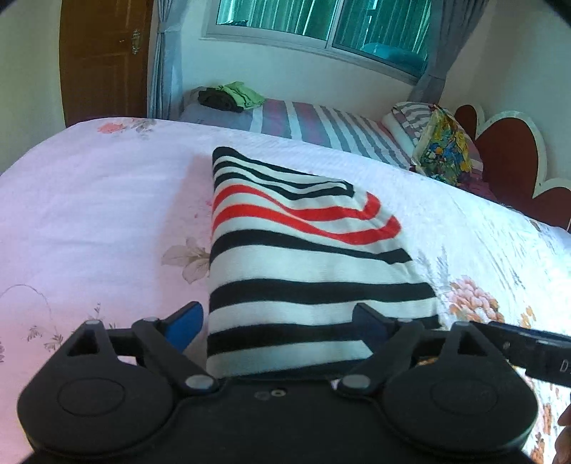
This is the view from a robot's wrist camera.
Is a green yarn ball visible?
no
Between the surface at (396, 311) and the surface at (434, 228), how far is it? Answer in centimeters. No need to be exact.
27
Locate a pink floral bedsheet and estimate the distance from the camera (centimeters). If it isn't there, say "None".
(89, 214), 26 cm
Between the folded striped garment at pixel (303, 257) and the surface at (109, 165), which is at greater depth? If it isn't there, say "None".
surface at (109, 165)
